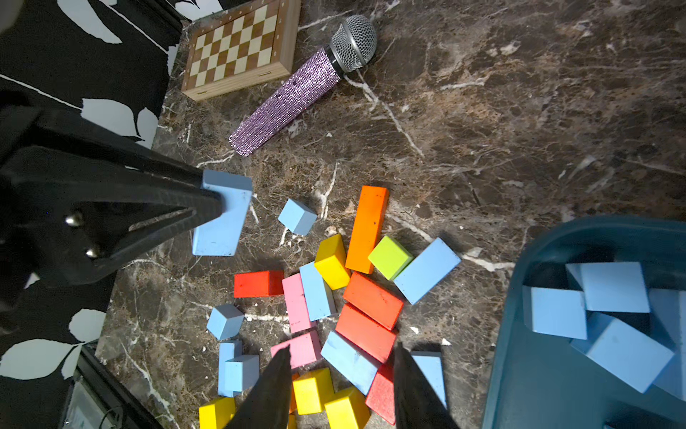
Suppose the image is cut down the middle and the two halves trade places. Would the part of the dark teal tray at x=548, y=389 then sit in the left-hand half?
yes
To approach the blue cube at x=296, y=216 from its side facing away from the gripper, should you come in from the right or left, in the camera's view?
left
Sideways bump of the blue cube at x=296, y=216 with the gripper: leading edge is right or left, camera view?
left
